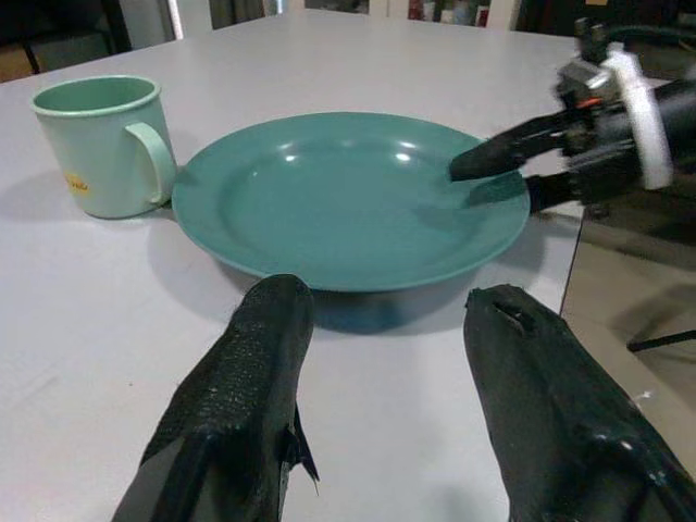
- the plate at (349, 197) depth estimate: 32.3 centimeters.
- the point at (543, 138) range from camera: 26.1 centimeters.
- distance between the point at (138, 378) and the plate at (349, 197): 18.2 centimeters.
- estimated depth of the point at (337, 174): 34.6 centimeters.
